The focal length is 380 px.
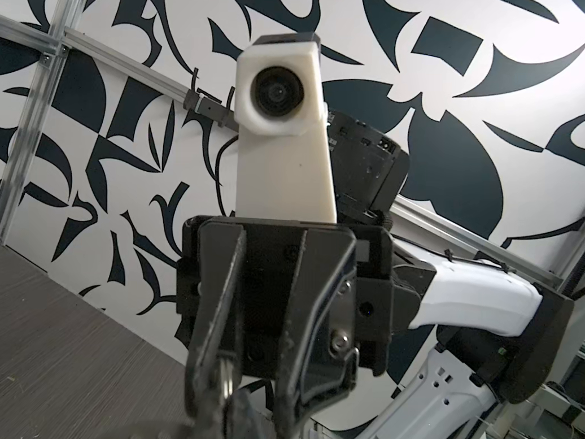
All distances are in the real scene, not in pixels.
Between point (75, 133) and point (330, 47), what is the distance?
0.55 m

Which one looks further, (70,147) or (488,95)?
(70,147)

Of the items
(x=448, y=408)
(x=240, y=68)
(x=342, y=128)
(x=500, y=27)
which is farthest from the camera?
(x=500, y=27)

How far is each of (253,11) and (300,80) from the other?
63.5 cm

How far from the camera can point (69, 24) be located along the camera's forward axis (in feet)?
2.27

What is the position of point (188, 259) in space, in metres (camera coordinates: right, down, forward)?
(-0.051, 0.017, 0.177)

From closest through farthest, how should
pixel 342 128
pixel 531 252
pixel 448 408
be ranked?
pixel 342 128 → pixel 448 408 → pixel 531 252

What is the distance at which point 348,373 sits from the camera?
168mm

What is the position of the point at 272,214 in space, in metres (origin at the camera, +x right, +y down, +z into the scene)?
(-0.011, -0.003, 0.190)

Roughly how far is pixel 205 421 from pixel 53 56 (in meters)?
0.86

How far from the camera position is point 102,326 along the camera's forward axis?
69.1 centimetres

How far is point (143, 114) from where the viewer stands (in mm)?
730

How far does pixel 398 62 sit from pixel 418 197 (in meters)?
0.23

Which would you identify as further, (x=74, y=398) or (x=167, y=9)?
(x=167, y=9)

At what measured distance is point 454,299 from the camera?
0.36 m

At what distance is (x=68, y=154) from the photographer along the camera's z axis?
750 mm

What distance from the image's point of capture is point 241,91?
5.81 inches

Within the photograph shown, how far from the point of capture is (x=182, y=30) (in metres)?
0.70

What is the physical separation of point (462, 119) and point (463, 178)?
0.10 meters

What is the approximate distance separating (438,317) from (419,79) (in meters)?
0.47

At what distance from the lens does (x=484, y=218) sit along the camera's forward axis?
28.73 inches

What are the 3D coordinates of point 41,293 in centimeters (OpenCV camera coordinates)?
(-49.1, 13.6, 67.0)
